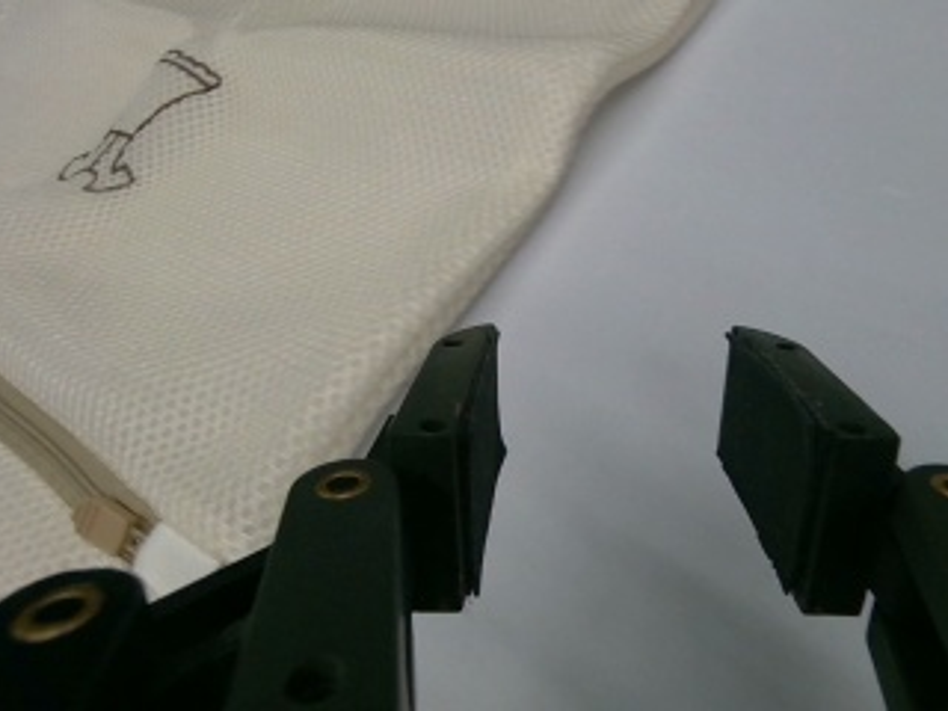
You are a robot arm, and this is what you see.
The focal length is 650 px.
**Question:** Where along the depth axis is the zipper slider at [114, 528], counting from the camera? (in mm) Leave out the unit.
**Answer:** 162

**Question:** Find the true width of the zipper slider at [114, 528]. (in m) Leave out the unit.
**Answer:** 0.012

